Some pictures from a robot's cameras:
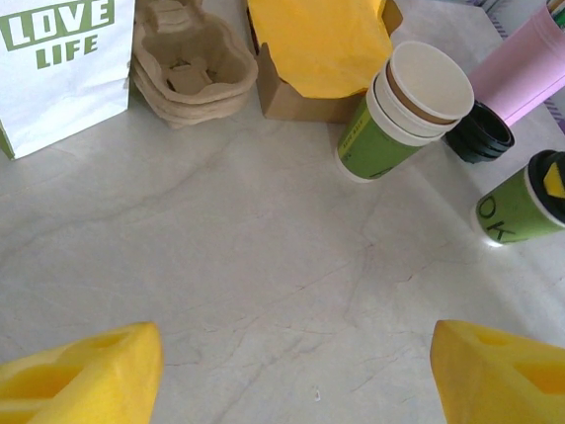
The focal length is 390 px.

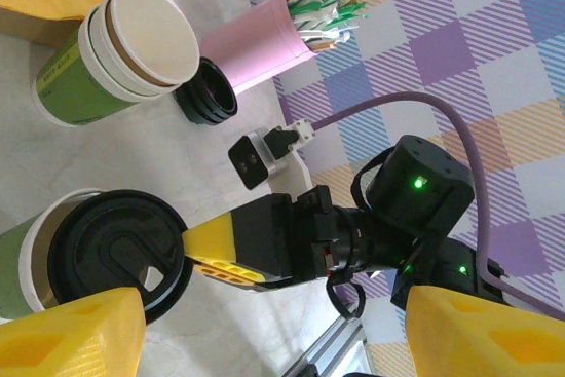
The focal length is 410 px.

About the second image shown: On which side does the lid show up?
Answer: left
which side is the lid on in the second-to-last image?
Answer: right
